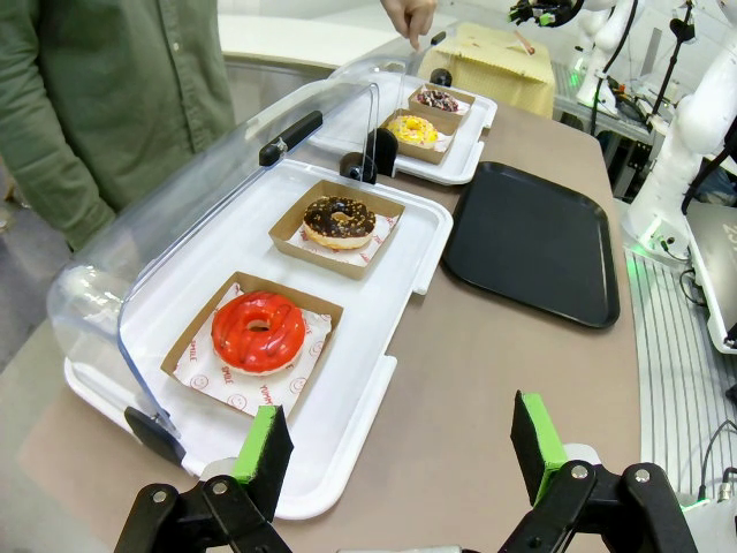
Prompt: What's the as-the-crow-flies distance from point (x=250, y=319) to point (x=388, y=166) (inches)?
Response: 14.2

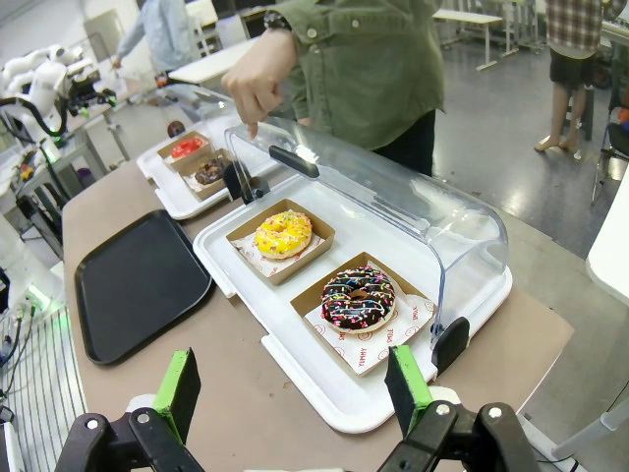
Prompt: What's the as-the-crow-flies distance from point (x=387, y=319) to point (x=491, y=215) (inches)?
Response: 7.0

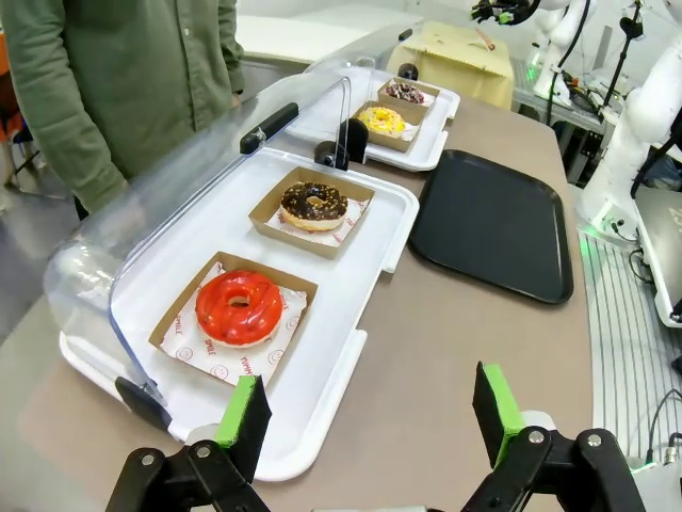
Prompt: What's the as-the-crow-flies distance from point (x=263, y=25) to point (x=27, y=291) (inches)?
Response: 60.7

